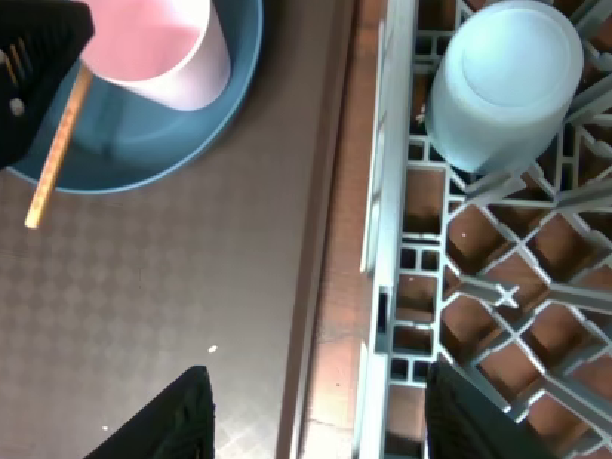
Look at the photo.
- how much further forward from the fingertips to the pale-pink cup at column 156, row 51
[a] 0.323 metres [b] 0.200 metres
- b
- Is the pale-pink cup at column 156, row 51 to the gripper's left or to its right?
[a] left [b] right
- a
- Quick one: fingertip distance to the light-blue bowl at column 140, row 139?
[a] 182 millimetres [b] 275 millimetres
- b
